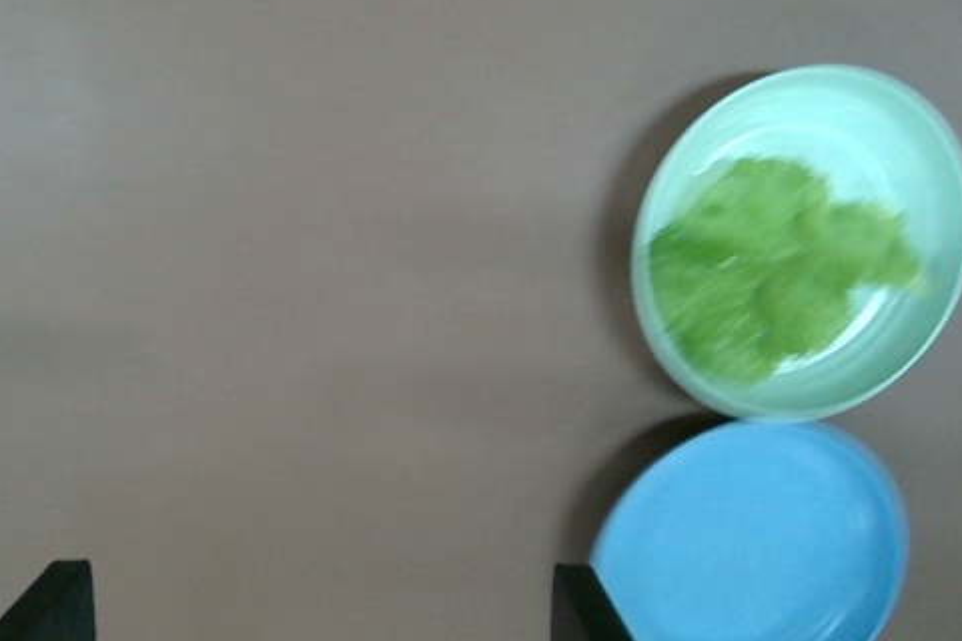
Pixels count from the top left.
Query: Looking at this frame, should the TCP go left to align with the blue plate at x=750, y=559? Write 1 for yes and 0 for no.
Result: 0
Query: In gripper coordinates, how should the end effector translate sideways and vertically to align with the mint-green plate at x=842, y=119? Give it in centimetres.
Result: The in-plane displacement from the gripper axis to the mint-green plate at x=842, y=119 amounts to 27.5 cm to the right and 14.7 cm up.
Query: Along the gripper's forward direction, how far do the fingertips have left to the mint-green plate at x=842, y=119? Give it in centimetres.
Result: About 28.4 cm.
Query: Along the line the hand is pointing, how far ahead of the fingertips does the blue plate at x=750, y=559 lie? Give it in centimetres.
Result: 30.7 cm along the approach axis.
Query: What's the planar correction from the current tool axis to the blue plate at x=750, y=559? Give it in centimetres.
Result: In the tool frame, pointing the fingers straight at the blue plate at x=750, y=559 calls for a shift of 24.6 cm to the right and 11.9 cm down.
